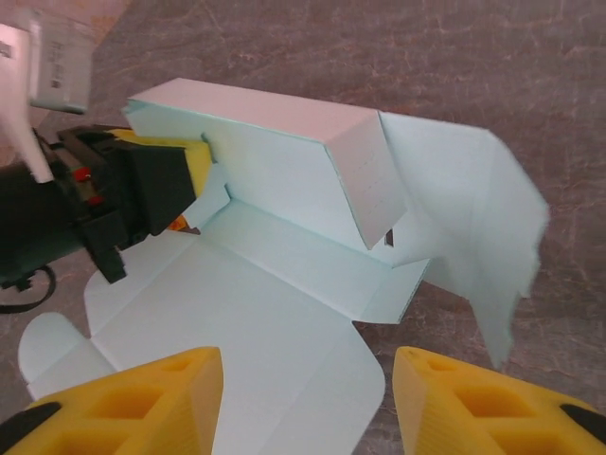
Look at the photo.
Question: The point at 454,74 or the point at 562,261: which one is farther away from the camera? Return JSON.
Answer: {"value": "point at 454,74"}

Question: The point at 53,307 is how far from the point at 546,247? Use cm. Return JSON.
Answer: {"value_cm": 47.6}

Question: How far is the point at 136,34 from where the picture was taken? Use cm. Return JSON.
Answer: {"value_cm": 55.9}

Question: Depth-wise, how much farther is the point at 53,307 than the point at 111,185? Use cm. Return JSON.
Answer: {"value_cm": 21.1}

